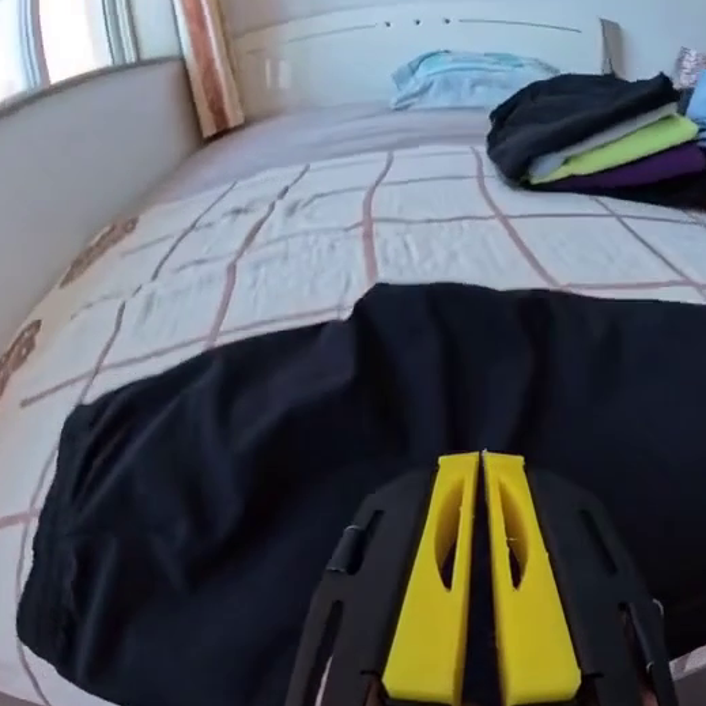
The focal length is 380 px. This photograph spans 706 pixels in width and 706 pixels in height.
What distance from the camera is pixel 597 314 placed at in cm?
31.5

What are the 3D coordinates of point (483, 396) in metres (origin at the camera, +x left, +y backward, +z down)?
(-0.105, -0.296, 0.033)

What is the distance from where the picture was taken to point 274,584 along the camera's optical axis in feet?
0.761

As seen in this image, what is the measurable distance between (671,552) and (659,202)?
2.687 ft

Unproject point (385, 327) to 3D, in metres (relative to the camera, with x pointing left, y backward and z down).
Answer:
(-0.027, -0.328, -0.022)

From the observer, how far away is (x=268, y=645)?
206 millimetres

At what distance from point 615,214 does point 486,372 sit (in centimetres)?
57.5

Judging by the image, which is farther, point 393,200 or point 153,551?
point 393,200

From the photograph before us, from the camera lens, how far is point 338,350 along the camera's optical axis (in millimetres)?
322

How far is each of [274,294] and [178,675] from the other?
1.541 ft

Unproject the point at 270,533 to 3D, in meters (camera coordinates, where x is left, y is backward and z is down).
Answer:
(0.065, -0.254, 0.123)

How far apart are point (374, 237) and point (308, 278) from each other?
136mm

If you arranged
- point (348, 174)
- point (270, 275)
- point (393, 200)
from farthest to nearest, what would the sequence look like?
point (348, 174), point (393, 200), point (270, 275)

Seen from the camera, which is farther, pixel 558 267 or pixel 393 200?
pixel 393 200

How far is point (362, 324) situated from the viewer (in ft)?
1.086

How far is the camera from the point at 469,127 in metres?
1.278

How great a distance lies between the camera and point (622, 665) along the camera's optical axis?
0.127 ft

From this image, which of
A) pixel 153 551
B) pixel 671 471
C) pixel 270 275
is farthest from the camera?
pixel 270 275

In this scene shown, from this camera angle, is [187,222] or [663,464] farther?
[187,222]

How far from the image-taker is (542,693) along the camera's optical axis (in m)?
0.041

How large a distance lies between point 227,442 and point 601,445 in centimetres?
28.3

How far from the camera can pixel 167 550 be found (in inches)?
9.95

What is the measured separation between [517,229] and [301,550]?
1.884 feet
